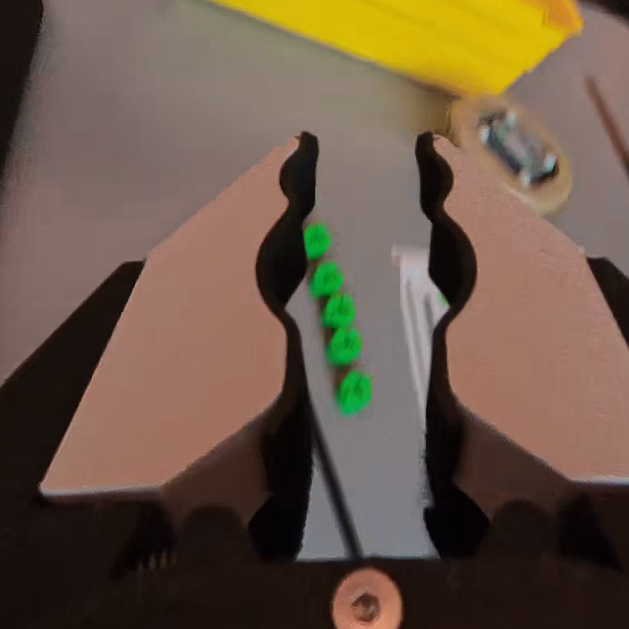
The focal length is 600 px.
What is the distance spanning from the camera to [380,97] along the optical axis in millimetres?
423

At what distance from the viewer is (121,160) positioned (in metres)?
0.311

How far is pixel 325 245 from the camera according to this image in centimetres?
33.0

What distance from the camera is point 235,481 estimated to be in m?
0.075

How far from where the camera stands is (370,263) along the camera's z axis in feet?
1.156

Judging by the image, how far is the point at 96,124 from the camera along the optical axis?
313 millimetres

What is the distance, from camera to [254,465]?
76 mm

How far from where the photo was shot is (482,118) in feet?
1.236

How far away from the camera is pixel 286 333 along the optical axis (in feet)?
0.279
